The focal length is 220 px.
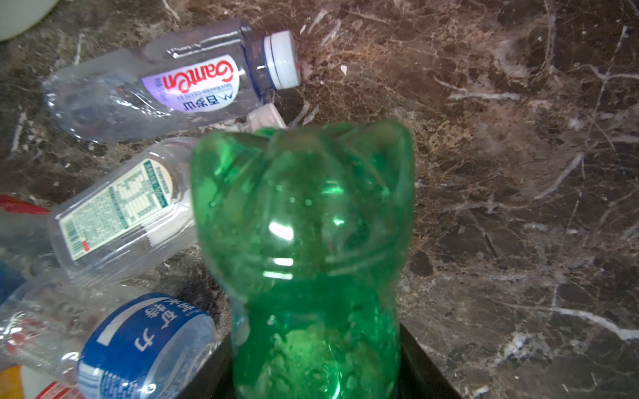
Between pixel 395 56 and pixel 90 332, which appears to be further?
pixel 395 56

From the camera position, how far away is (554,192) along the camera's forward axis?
0.16m

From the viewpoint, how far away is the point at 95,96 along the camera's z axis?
15.4 cm

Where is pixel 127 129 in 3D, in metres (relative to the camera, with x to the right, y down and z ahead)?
(-0.141, -0.054, 0.166)

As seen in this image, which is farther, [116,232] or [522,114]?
[522,114]

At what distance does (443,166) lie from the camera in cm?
16.7

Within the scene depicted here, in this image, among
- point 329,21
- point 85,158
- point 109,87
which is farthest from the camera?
point 85,158

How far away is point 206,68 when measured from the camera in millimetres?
140

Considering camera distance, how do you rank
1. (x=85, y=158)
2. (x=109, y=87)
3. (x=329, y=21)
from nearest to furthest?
1. (x=109, y=87)
2. (x=329, y=21)
3. (x=85, y=158)

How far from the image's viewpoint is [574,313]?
0.15 m

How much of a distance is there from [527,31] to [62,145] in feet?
1.34

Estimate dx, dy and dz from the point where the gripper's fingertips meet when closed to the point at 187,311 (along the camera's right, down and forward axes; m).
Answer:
(-0.088, 0.017, 0.060)

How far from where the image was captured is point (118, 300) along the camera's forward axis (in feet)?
0.50

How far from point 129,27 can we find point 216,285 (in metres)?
0.24

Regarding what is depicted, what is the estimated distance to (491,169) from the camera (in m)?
0.16

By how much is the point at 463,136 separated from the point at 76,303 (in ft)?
0.95

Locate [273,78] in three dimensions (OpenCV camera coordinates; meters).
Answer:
(-0.030, -0.082, 0.154)

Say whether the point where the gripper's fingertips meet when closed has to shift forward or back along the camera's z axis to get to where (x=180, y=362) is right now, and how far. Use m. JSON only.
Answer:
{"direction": "forward", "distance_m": 0.042}

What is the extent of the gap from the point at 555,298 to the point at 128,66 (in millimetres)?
321

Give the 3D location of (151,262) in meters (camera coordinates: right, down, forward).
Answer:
(-0.118, 0.037, 0.160)

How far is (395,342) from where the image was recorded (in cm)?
6.8

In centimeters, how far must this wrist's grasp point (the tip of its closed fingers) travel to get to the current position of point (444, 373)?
12.8

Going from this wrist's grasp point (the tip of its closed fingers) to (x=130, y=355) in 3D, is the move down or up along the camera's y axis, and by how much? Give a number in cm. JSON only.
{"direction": "down", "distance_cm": 2.9}

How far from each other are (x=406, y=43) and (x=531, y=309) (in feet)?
0.67

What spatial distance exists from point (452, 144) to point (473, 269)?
0.09 m

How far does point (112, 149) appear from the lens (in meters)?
0.21
